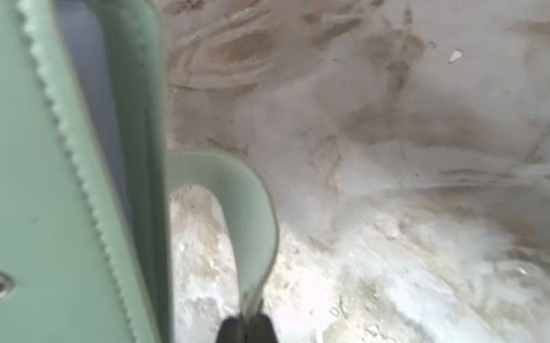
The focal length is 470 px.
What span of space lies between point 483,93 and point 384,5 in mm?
38

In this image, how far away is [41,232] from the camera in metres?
0.07

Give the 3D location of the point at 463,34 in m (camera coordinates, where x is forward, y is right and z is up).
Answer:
(0.140, 0.056, 0.039)

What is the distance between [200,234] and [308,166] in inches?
2.04

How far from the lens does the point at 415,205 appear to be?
15.1 cm

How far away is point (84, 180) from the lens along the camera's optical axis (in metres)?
0.07

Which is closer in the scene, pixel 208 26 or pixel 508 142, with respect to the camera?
pixel 508 142

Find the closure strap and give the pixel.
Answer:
[239,211]

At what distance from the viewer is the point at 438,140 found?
146 millimetres

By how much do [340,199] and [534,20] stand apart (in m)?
0.08

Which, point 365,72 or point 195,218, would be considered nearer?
point 365,72

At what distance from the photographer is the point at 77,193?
2.71 inches

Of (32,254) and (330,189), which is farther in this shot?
(330,189)

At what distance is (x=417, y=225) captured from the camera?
0.497 feet

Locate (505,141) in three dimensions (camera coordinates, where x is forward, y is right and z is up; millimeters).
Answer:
(139, 65, 9)

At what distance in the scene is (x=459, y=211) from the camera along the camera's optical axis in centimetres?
14.6

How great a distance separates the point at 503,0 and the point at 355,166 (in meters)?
0.06

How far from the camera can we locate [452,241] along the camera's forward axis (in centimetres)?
14.8
